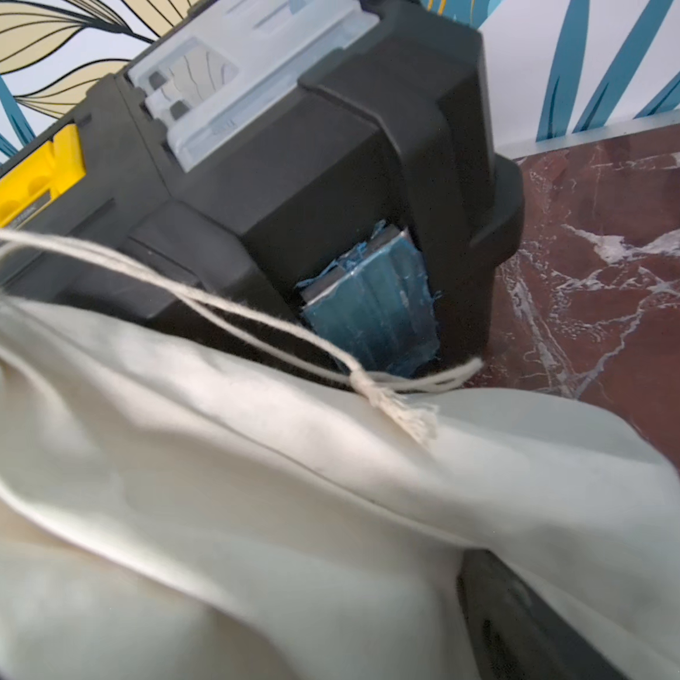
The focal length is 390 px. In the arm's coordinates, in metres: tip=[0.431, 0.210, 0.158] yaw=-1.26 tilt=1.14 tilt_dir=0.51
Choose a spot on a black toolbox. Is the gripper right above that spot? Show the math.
Black toolbox: at (370, 147)
Going straight down, the gripper lands at: (405, 615)
Gap right in the image ≈ 0.036 m (measured in the arm's xy plane; from this camera angle, the point appears left of the landing spot)
Gap up in the image ≈ 0.103 m
Image right, in the arm's axes = (cos(yaw), sin(yaw)) = (cos(-1.26), sin(-1.26)) = (0.306, -0.952)
Image up, in the arm's axes = (-sin(yaw), cos(yaw)) = (0.952, 0.306)
Move = gap right × image right + gap up × image up = 0.036 × (0.306, -0.952) + 0.103 × (0.952, 0.306) = (0.109, -0.003) m
Target = tip + move = (0.431, 0.210) + (0.109, -0.003) = (0.540, 0.207) m
Distance to move = √(0.109² + (-0.003)²) = 0.109 m
Lined up (within 0.02 m)? 0.109 ≥ 0.02, so no
